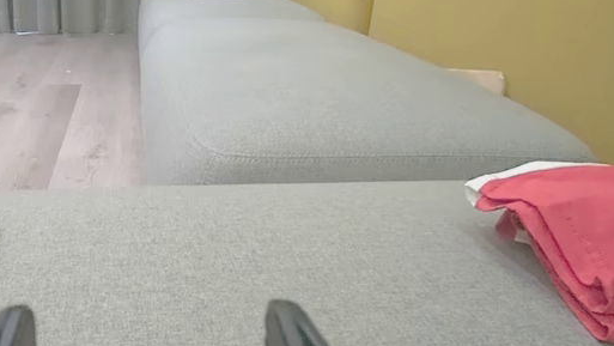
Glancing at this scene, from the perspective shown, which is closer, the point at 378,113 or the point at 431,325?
the point at 431,325

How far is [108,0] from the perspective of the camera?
12.228ft

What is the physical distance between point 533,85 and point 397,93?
29.7 cm

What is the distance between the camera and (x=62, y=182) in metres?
1.44

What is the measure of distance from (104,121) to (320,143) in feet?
4.62

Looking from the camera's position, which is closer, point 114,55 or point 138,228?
point 138,228

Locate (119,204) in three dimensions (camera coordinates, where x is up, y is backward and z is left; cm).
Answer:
(-2.2, -45.7, 14.9)

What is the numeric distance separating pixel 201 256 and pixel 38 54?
3.00 meters

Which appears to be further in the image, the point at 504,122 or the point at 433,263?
the point at 504,122

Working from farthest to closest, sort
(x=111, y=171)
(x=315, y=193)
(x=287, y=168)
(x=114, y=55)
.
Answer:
(x=114, y=55), (x=111, y=171), (x=287, y=168), (x=315, y=193)

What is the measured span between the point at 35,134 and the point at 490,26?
4.276 ft

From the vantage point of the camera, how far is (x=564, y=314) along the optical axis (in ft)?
1.20

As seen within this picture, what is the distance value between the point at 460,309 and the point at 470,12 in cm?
107.8

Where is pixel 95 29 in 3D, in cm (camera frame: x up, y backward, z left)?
(94.7, -375.3, 135.1)

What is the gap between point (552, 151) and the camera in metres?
0.87

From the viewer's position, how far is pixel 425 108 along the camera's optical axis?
89.3 cm

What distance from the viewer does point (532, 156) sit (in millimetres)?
852

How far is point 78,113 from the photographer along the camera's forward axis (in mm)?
2034

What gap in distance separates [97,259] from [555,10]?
944mm

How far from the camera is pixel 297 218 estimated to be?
1.486ft

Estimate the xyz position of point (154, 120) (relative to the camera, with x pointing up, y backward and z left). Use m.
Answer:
(0.102, -1.087, 0.279)

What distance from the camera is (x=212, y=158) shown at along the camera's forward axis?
2.423ft

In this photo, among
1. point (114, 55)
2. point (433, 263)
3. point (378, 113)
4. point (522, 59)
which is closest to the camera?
point (433, 263)
